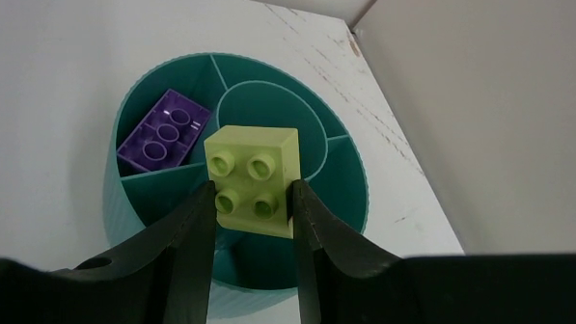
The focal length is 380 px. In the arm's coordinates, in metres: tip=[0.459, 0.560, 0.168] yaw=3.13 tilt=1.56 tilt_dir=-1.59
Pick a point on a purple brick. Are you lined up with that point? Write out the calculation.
Purple brick: pixel (163, 138)
Where the gripper would land if lowered vertically: (255, 189)
Gap right in the picture ≈ -0.031 m
Gap up in the picture ≈ 0.059 m
Picture right, in the arm's axes = (cos(yaw), sin(yaw)) = (cos(3.13), sin(3.13)) = (-1.000, 0.012)
Picture up, in the arm's axes = (-sin(yaw), cos(yaw)) = (-0.012, -1.000)
Move = gap right * picture right + gap up * picture up = -0.031 * (-1.000, 0.012) + 0.059 * (-0.012, -1.000) = (0.030, -0.059) m
Target = tip + move = (0.459, 0.560) + (0.030, -0.059) = (0.489, 0.501) m
Distance to move = sqrt(0.030^2 + (-0.059)^2) = 0.066 m
Lined up (within 0.02 m)? 0.066 >= 0.02, so no
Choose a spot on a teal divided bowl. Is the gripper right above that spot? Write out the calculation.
Teal divided bowl: pixel (244, 92)
Where the gripper would land if lowered vertically: (255, 189)
Gap right in the picture ≈ 0.000 m
Gap up in the picture ≈ 0.071 m
Picture right, in the arm's axes = (cos(yaw), sin(yaw)) = (cos(3.13), sin(3.13)) = (-1.000, 0.012)
Picture up, in the arm's axes = (-sin(yaw), cos(yaw)) = (-0.012, -1.000)
Move = gap right * picture right + gap up * picture up = 0.000 * (-1.000, 0.012) + 0.071 * (-0.012, -1.000) = (-0.001, -0.071) m
Target = tip + move = (0.459, 0.560) + (-0.001, -0.071) = (0.458, 0.489) m
Distance to move = sqrt((-0.001)^2 + (-0.071)^2) = 0.071 m
Lined up (within 0.02 m)? 0.071 >= 0.02, so no
